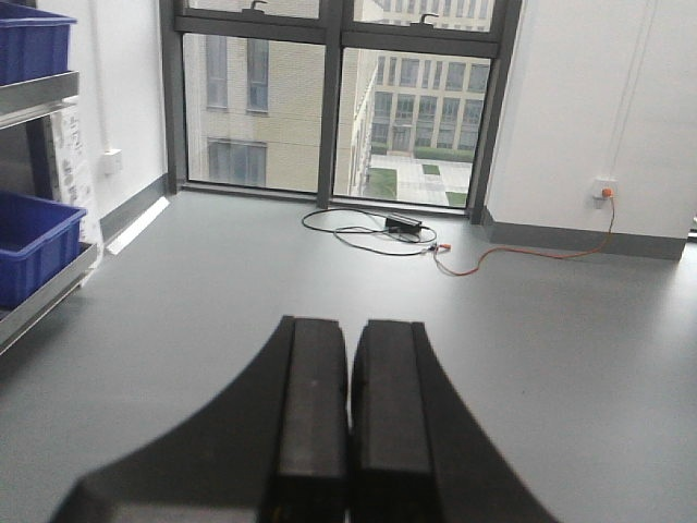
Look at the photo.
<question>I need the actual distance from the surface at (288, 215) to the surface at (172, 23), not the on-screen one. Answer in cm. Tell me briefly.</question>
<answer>Between the surface at (288, 215) and the surface at (172, 23), the distance is 109.4 cm.</answer>
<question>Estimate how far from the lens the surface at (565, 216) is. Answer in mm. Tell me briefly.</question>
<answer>In this image, the depth of the surface at (565, 216) is roughly 2734 mm.</answer>
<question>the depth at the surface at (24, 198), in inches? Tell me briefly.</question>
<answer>The surface at (24, 198) is at a depth of 62.8 in.</answer>
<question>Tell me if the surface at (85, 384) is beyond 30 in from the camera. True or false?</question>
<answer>true</answer>
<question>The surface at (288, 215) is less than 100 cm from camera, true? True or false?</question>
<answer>false</answer>
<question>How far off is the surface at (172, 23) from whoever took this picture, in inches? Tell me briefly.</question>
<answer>From the viewpoint of this photo, the surface at (172, 23) is 104.8 in away.</answer>
